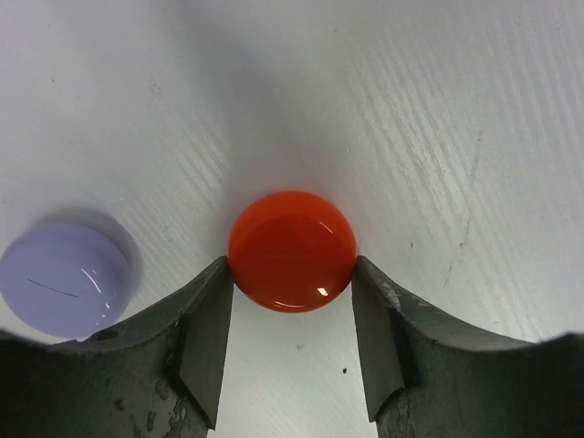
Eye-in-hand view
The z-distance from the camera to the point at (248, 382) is 17.3 centimeters.
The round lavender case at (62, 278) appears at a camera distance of 13.2 centimeters.
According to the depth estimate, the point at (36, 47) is 12.1 centimeters from the camera.
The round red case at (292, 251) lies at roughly 12.6 centimeters from the camera.
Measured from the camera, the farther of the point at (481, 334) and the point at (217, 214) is the point at (217, 214).
